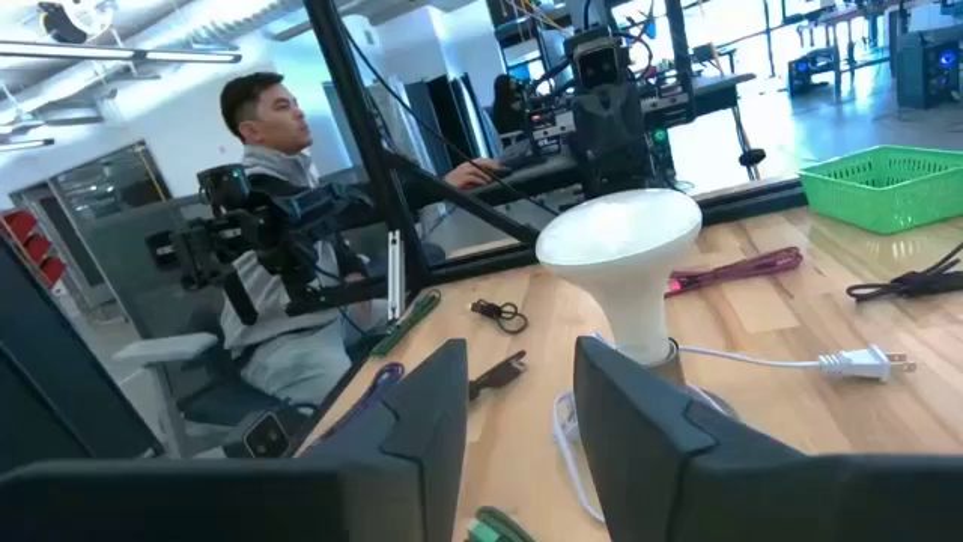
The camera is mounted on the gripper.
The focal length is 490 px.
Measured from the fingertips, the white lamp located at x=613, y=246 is 16 cm away.
